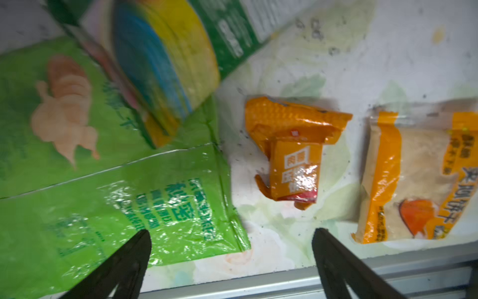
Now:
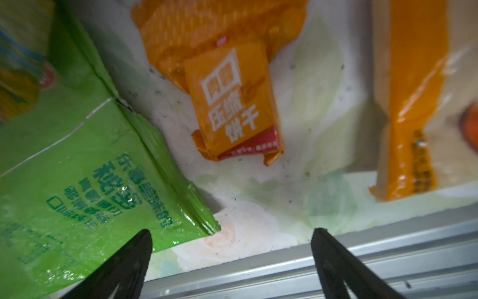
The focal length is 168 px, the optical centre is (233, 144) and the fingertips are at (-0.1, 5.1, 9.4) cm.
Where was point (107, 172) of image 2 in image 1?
[178, 188]
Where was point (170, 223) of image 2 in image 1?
[212, 238]
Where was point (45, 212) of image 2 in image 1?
[110, 211]
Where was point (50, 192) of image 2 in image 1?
[125, 195]
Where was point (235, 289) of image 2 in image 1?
out of view
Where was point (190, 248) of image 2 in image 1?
[209, 262]
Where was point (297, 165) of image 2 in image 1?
[310, 211]
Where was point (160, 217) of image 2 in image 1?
[206, 231]
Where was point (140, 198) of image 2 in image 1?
[194, 213]
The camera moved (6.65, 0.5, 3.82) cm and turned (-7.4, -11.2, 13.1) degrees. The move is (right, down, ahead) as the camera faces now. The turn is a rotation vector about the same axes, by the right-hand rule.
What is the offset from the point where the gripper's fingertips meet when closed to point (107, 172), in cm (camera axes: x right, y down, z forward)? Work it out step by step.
Match in image 1: (178, 188)
Lens distortion: small
Corrected for the turn = (178, 188) rotated by (7.4, 11.2, -13.1) degrees = (221, 171)
Disparity in x = 221 - 107 = 114 px
Pixels from centre = 221 - 233 = -12 px
Depth = (focal length · move right - pixels from centre · move ahead) / disparity = (168 · 6.65 - (-12) · 3.82) / 114 = (1117.2 - (-45.84)) / 114 = 1163.04 / 114 = 10.2 cm
Right of the camera = (x - centre x) · depth / focal length = (107 - 233) · 10.2 / 168 = -7.6 cm
Down from the camera = (y - centre y) · depth / focal length = (172 - 144) · 10.2 / 168 = 1.7 cm
Offset = (right, down, depth) - fingertips = (-7.6, 1.7, 10.2) - (-0.1, 5.1, 9.4) = (-7.5, -3.4, 0.8) cm
If I closed now, would that point be between the fingertips? no
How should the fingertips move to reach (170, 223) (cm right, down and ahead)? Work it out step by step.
Match in image 1: (212, 238)
Lens distortion: small
Corrected for the turn = (212, 238) rotated by (7.4, 11.2, -13.1) degrees = (263, 210)
Disparity in x = 263 - 170 = 93 px
Pixels from centre = 263 - 233 = 30 px
Depth = (focal length · move right - pixels from centre · move ahead) / disparity = (168 · 6.65 - 30 · 3.82) / 93 = (1117.2 - 114.6) / 93 = 1002.6 / 93 = 10.8 cm
Right of the camera ≈ -4.0 cm
Down from the camera ≈ 4.8 cm
Offset = (right, down, depth) - fingertips = (-4.0, 4.8, 10.8) - (-0.1, 5.1, 9.4) = (-3.9, -0.3, 1.4) cm
If I closed now, would that point be between the fingertips? maybe
